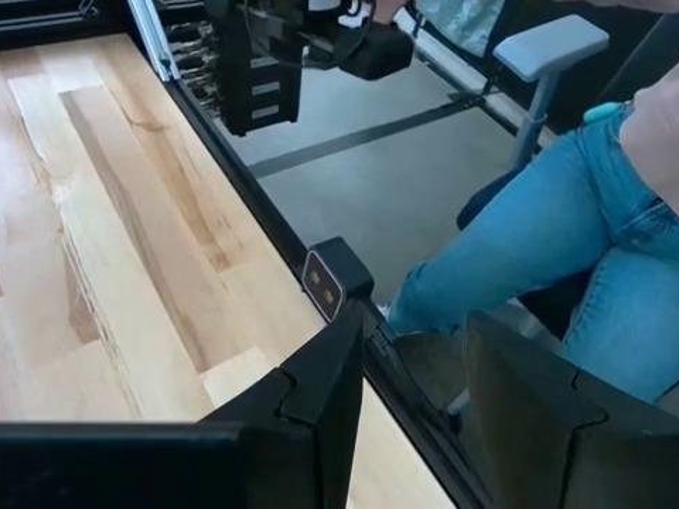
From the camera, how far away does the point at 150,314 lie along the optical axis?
34.1 cm

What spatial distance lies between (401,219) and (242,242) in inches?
52.73

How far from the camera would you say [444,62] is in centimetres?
250.8

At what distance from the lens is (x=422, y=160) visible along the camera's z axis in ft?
6.333

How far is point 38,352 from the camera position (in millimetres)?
314

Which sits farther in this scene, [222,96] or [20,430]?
[222,96]

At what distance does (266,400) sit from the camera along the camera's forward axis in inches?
2.57

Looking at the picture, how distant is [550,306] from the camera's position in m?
0.847

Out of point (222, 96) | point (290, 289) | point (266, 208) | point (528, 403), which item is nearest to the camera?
point (528, 403)

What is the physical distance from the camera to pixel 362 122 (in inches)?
80.44

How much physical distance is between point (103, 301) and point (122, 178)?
129 millimetres

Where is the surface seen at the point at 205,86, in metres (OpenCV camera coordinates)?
(-0.190, -0.240, 0.669)

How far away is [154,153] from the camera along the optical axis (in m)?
0.444

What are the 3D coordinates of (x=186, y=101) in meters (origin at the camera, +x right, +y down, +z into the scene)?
(-0.162, -0.163, 0.498)

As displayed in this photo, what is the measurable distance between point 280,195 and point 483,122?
1.119 m

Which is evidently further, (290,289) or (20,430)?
(290,289)

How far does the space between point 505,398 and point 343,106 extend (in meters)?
2.141

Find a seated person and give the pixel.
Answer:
(596, 241)
